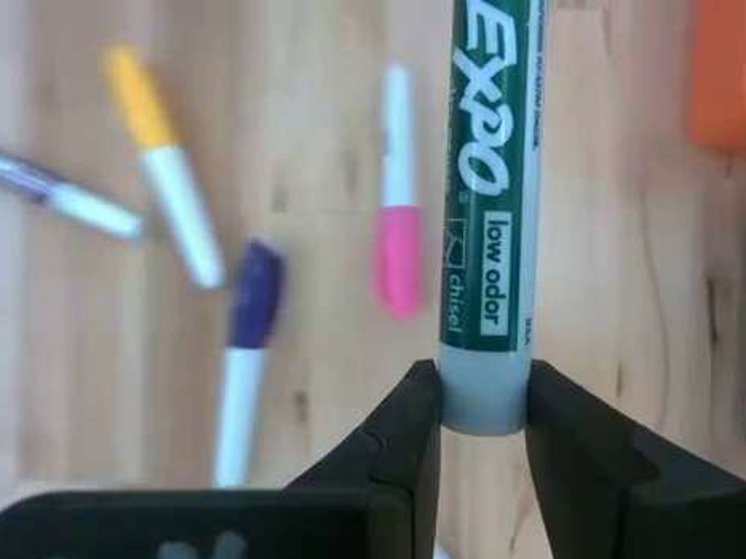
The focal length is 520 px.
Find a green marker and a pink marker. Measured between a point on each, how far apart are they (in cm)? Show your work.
Green marker: pixel (488, 278), depth ≈ 9.1 cm
Pink marker: pixel (400, 230), depth ≈ 17.9 cm
Offset in the image plane ≈ 2.8 cm
Depth offset = 17.9 − 9.1 = 8.8 cm
Straight-line distance = √(offset in the image plane² + depth offset²) = √(2.8² + 8.8²) = 9.2 cm
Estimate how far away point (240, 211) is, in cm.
18.8
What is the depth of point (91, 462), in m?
0.186
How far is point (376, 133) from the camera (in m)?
0.189
